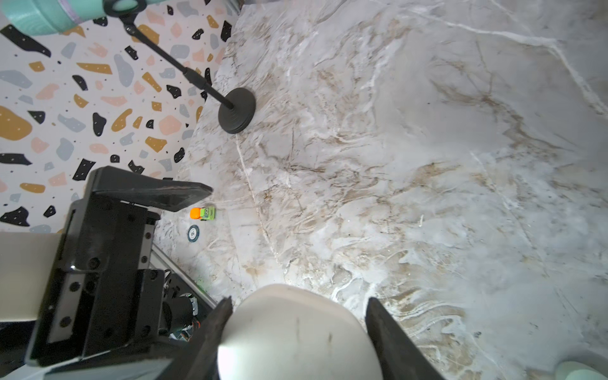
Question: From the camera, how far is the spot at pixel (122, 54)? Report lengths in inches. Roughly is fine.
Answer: Roughly 20 in.

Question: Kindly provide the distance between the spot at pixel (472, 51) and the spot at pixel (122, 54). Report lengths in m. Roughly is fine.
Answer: That's roughly 0.73 m.

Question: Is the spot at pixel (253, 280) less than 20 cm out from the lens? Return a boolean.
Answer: false

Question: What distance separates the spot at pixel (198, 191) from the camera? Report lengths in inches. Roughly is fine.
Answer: 6 in or so.

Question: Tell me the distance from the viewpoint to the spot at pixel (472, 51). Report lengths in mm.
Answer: I'd say 339 mm.

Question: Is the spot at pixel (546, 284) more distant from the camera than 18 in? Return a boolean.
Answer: false

